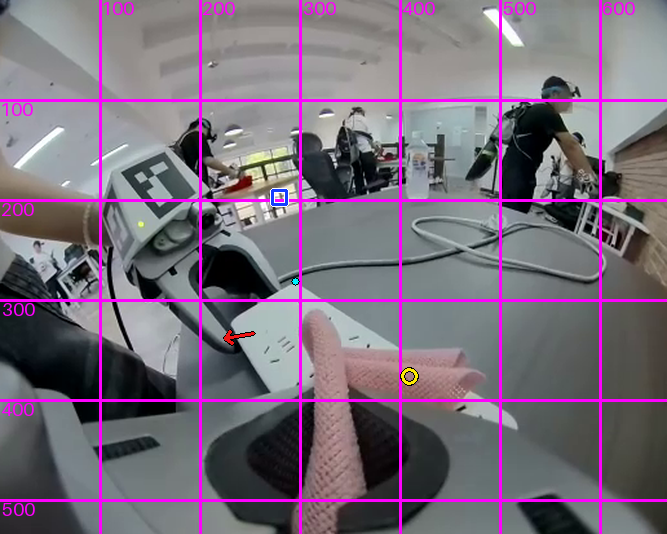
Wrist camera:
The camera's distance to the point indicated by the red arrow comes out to fifteen centimetres.
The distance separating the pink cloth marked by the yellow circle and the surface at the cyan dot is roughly twenty centimetres.
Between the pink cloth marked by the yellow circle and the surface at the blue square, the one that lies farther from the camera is the surface at the blue square.
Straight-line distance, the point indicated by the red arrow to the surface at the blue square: three hundred seventy centimetres.
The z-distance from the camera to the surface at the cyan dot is twenty-eight centimetres.
